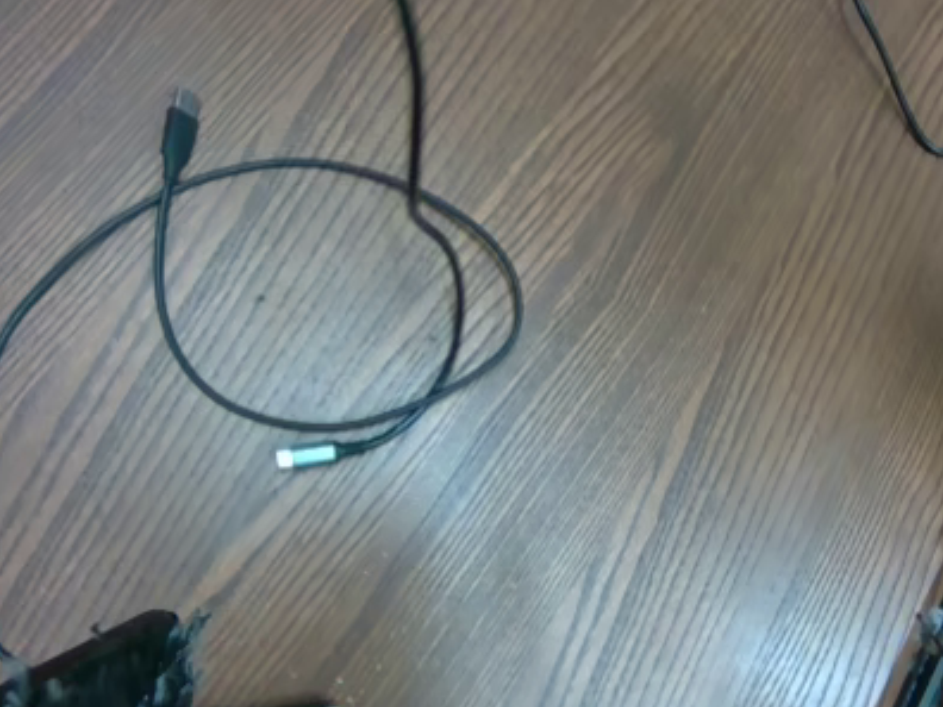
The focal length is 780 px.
the small plug at (179,134) L/R of the fingertips:
Left
forward gap from the fingertips along the gripper's pointing direction to the small plug at (179,134):
35 centimeters
